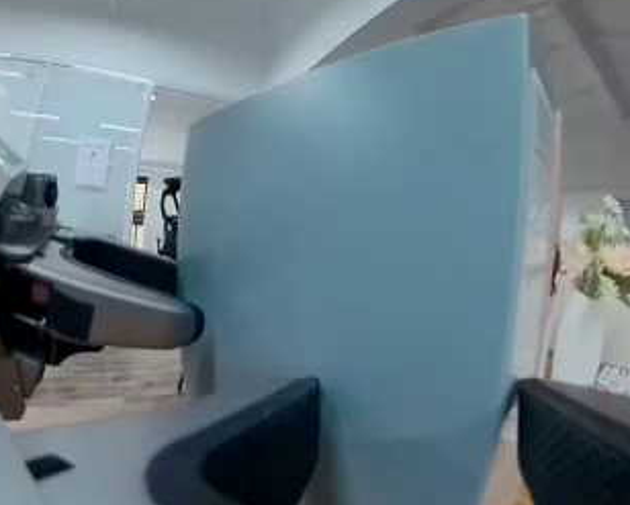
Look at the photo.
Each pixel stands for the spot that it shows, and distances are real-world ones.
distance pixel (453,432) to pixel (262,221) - 0.10m
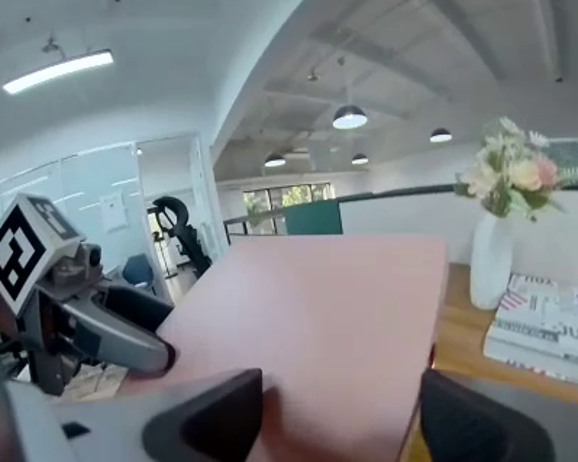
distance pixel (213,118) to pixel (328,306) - 3.78m
